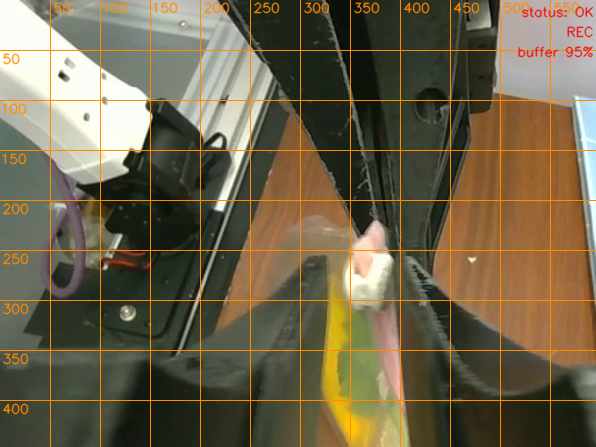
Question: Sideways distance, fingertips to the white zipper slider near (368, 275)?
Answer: 2mm to the right.

